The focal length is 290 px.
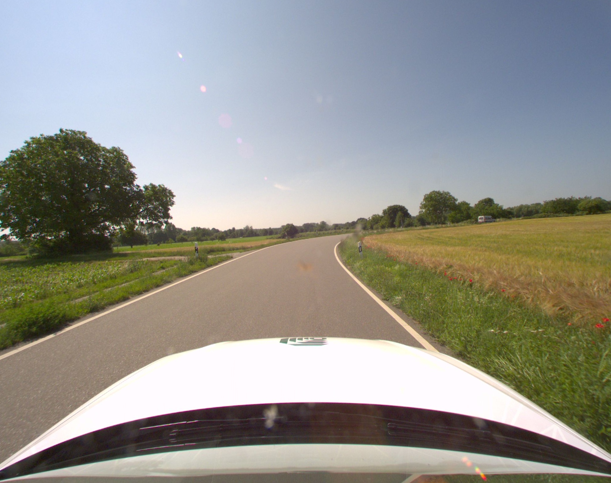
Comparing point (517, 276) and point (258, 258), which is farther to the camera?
point (258, 258)

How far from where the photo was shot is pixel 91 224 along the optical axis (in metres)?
35.5

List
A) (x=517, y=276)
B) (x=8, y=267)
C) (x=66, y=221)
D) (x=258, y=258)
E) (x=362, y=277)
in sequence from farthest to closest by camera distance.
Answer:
(x=66, y=221)
(x=8, y=267)
(x=258, y=258)
(x=362, y=277)
(x=517, y=276)

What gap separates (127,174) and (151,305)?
35924mm

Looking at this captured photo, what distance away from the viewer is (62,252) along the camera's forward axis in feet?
112

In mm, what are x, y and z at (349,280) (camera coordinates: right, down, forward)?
(1343, 1168, 8844)

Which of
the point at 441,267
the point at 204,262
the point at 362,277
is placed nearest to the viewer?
the point at 441,267

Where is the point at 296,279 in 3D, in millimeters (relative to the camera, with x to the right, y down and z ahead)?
(-270, 1174, 9129)

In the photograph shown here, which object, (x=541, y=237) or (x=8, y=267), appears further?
(x=8, y=267)

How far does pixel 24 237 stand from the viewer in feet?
101

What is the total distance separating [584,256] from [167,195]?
3844 cm

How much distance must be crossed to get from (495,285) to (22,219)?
129 feet

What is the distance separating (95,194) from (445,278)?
123 feet

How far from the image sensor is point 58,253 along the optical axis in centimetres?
3169

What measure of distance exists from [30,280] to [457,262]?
21755 mm

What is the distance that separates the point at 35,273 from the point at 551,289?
26.6m

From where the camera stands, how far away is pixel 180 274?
9864 millimetres

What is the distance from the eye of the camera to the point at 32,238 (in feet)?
115

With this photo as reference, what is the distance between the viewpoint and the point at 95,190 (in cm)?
3003

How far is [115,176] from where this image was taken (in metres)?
33.4

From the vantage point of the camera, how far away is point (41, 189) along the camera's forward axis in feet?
89.9

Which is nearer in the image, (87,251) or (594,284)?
(594,284)

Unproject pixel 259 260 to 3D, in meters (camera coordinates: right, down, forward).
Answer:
(-2.40, 0.98, 14.95)
